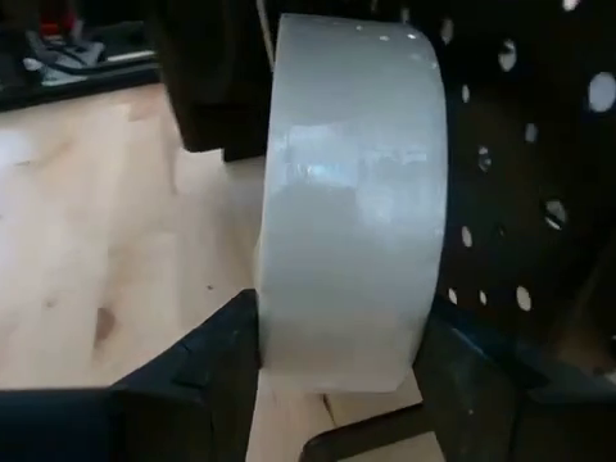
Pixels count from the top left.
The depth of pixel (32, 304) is 24.0 cm.
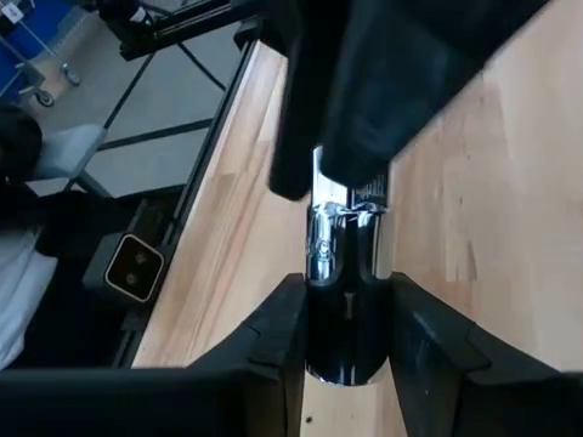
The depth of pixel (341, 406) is 21.7 cm.
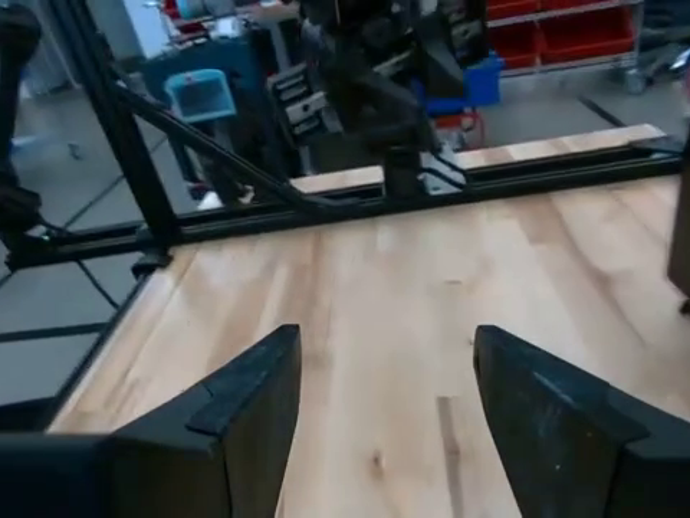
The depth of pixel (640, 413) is 6.5 cm.
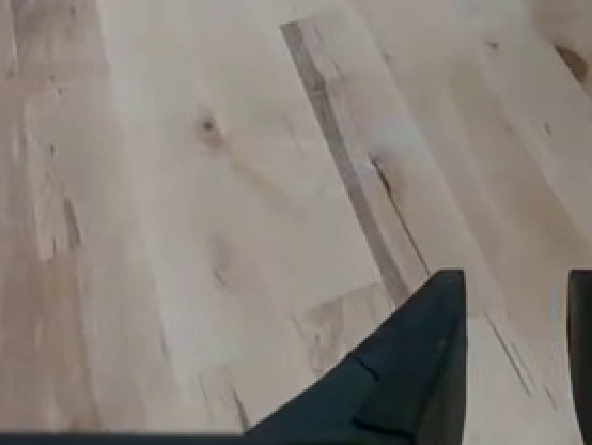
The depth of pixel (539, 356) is 26.6 cm.
